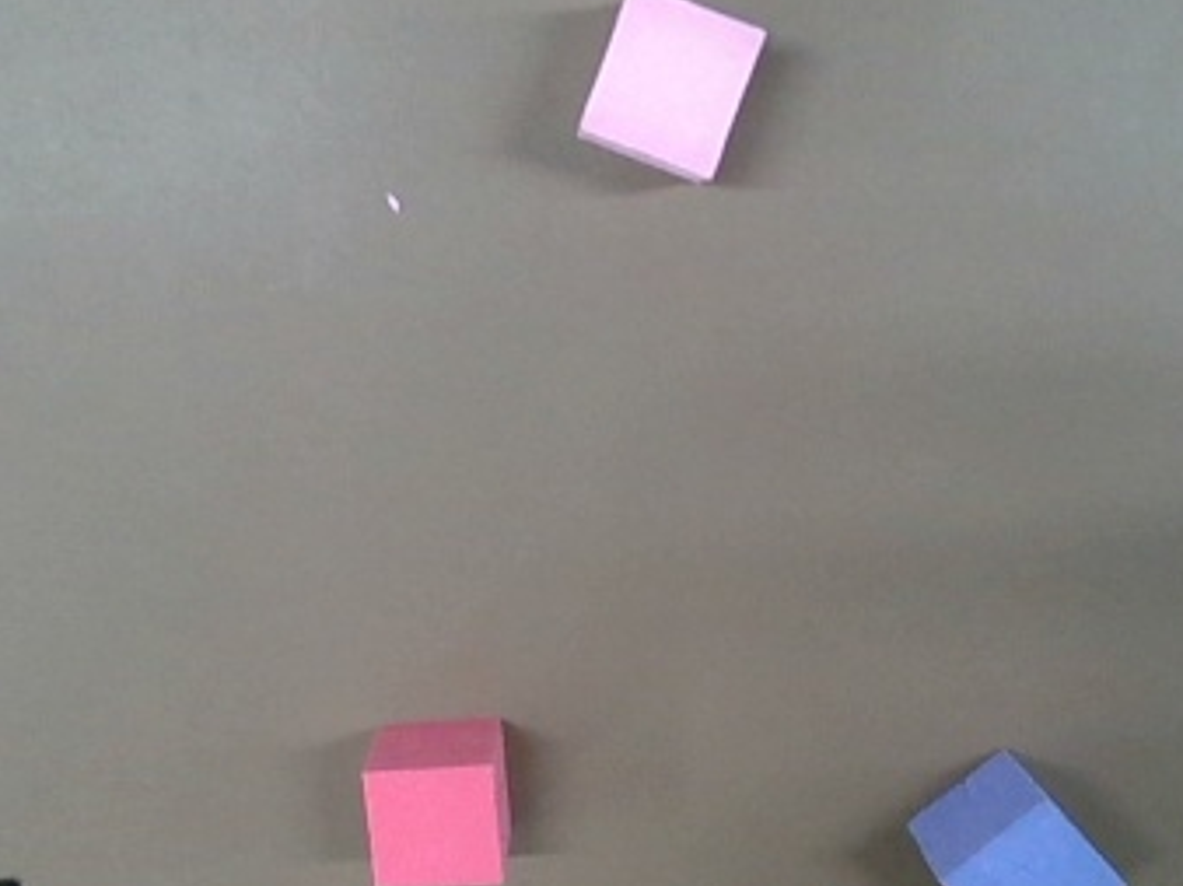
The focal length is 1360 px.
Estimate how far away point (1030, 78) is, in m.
0.607
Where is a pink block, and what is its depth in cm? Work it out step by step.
Pixel: (677, 68)
Edge pixels: (642, 159), (698, 8)
Size in pixels = √((698 - 642)² + (159 - 8)²) = 161 px
Real size ≈ 6.4 cm
Distance from the camera = focal length × real size / size in pixels = 1360 × 6.4 / 161 = 54.1 cm
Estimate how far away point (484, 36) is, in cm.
61.2
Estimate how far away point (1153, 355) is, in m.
0.627
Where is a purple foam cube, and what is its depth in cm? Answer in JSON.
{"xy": [1002, 845], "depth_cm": 60.7}
